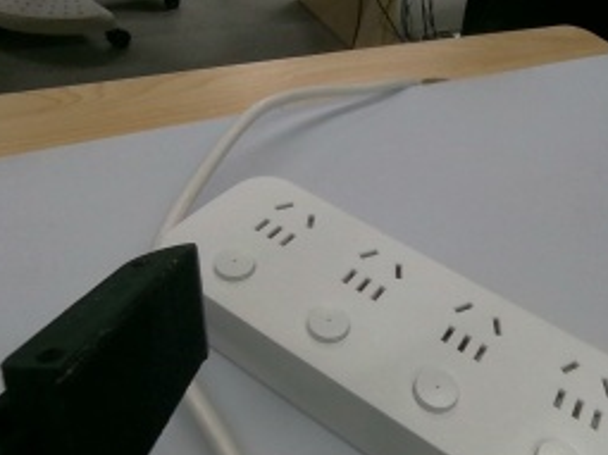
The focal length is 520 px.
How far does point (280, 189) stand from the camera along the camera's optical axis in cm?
22.4

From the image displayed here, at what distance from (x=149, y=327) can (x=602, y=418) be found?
0.146 meters

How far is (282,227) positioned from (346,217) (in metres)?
0.027

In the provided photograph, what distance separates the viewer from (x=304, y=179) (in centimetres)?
27.4

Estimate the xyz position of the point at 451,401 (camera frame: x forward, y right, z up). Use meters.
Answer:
(0.155, 0.046, -0.054)

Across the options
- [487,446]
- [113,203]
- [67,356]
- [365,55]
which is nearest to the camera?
[67,356]

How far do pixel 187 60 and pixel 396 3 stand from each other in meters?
0.646

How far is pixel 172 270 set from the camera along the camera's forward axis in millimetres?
89

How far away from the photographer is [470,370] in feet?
0.540

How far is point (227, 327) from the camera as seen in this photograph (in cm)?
18.6

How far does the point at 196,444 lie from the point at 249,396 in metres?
0.023

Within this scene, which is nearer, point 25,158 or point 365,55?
point 25,158

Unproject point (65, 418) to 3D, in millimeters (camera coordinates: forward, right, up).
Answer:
(64, -27, -22)

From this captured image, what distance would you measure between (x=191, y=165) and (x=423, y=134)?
136 millimetres

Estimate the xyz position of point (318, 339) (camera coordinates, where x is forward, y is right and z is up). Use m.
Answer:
(0.172, 0.005, -0.037)

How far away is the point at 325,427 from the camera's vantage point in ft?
0.595

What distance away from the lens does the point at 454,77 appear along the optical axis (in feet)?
1.313

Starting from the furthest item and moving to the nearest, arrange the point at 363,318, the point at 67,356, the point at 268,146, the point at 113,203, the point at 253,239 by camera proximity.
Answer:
the point at 268,146, the point at 113,203, the point at 253,239, the point at 363,318, the point at 67,356

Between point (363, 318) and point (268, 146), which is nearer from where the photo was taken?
point (363, 318)

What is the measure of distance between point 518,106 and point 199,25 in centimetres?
164.2

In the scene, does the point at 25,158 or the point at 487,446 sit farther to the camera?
the point at 25,158

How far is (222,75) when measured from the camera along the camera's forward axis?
383 millimetres

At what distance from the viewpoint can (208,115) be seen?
34.6cm
